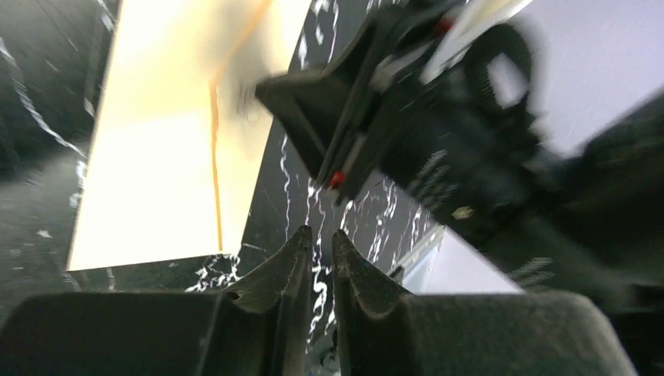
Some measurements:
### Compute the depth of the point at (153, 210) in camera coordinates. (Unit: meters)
Somewhere near 0.198 meters.

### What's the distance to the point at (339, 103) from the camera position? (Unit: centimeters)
Maybe 17.0 centimeters.

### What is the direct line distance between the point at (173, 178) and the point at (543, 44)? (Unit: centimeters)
Estimated: 57.5 centimeters.

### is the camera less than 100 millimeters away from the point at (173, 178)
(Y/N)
N

